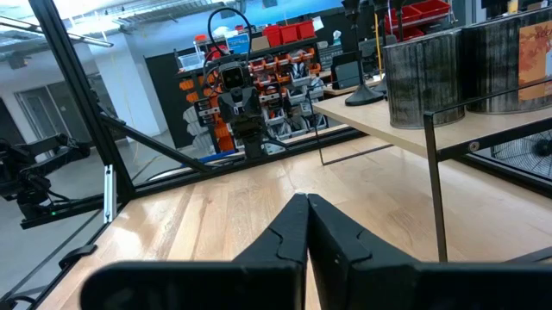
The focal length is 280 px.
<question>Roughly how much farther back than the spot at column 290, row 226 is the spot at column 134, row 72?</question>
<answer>455.7 centimeters</answer>
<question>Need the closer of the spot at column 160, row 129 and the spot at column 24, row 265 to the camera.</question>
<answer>the spot at column 24, row 265</answer>
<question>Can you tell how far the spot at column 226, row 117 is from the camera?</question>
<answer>57.4 centimeters</answer>
